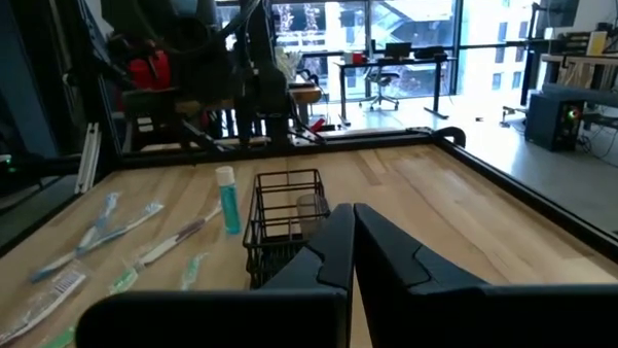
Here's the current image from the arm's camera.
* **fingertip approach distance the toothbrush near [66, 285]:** 7.5 in
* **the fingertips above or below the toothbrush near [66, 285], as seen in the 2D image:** Above
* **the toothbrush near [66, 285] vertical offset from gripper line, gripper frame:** Down 7.6 in
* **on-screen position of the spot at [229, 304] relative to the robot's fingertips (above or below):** Below
